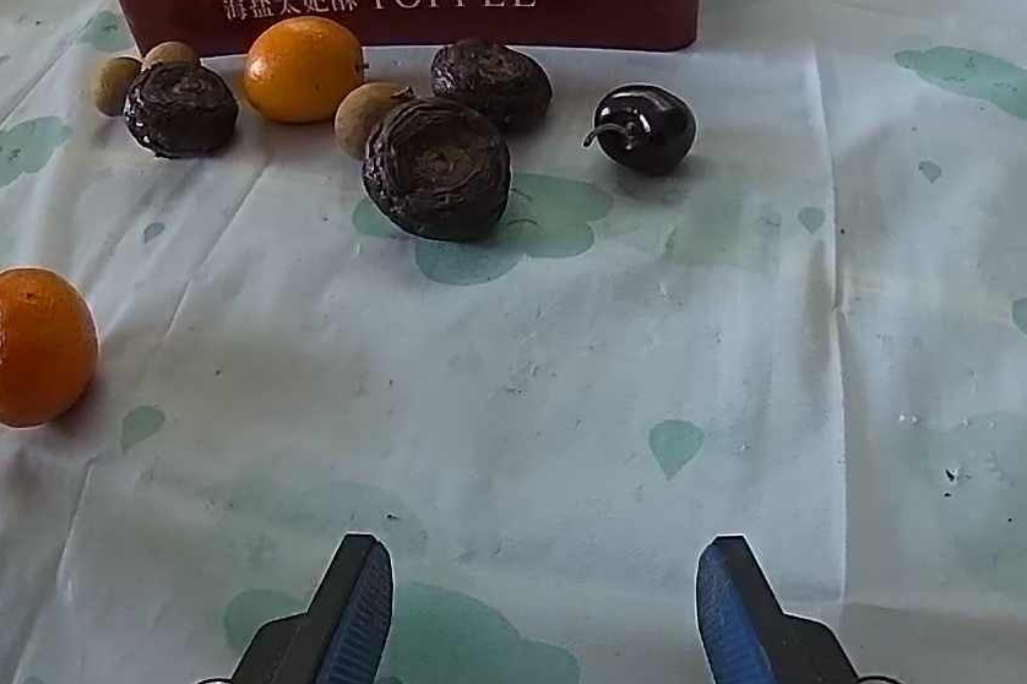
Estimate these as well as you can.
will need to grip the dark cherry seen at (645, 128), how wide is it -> 2.8 cm
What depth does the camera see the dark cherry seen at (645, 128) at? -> 19.4 cm
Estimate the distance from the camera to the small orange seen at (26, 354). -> 14.9 cm
